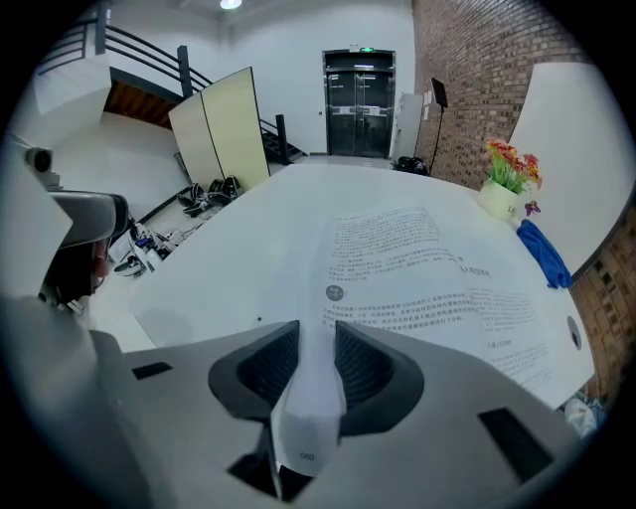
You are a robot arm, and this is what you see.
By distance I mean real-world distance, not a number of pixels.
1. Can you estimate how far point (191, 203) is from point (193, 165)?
75cm.
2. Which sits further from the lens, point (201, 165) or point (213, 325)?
Point (201, 165).
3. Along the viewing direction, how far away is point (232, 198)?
204cm.
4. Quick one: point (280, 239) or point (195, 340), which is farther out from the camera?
Point (280, 239).
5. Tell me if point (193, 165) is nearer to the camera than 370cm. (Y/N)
Y.
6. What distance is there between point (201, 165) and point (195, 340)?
316cm.
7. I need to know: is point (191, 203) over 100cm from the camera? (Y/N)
Y.
